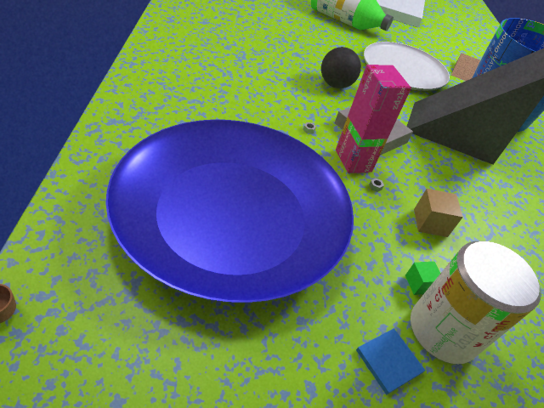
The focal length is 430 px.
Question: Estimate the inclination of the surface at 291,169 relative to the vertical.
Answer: About 62°

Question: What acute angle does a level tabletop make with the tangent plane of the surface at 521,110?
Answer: About 90°

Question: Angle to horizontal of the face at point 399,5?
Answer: About 0°

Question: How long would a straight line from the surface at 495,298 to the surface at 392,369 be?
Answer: About 0.118 m

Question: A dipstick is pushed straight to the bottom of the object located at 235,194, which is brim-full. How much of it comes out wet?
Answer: About 0.031 m

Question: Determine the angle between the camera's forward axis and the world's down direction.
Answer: About 44°

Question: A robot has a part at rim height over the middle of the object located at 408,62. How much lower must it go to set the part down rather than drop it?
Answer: About 0.010 m

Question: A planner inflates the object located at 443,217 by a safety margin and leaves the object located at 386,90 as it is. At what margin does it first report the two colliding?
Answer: About 0.078 m

